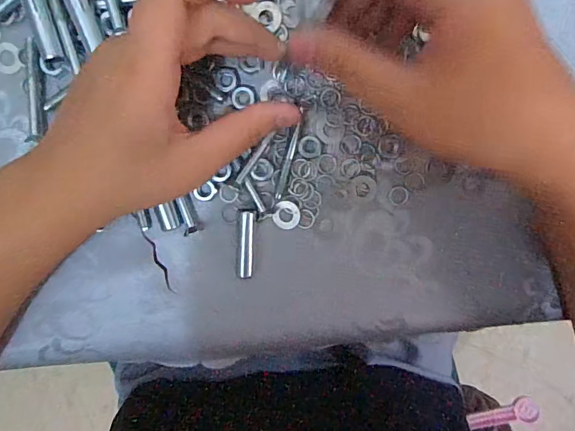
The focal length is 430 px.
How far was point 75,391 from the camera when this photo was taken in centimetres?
56.9

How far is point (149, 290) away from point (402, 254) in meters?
0.151

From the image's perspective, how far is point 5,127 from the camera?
23.8 cm

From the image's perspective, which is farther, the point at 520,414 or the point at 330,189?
the point at 520,414

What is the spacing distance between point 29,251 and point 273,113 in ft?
0.452

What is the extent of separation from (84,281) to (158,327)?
5.1cm

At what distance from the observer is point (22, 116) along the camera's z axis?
23.7cm

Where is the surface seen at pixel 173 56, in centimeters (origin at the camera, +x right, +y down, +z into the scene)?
(-4.4, -6.1, 16.4)

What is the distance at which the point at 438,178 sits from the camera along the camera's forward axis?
242mm

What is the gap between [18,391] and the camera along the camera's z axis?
0.496m

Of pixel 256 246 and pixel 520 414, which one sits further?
pixel 520 414

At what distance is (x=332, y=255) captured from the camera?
0.255 m

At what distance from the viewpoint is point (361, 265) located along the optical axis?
10.06 inches

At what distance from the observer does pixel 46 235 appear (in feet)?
0.684

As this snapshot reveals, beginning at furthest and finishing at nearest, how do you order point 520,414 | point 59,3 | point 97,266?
1. point 520,414
2. point 97,266
3. point 59,3

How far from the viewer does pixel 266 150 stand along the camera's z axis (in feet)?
0.783

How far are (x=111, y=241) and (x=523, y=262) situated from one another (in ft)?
0.785

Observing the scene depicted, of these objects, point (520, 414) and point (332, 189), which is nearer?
point (332, 189)

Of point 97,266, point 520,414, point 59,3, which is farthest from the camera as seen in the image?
point 520,414

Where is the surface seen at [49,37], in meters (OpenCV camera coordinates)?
(-0.122, -0.091, 0.219)

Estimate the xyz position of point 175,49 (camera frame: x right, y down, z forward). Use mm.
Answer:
(-43, -63, 163)

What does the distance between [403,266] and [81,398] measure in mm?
526

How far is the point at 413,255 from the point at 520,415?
482mm
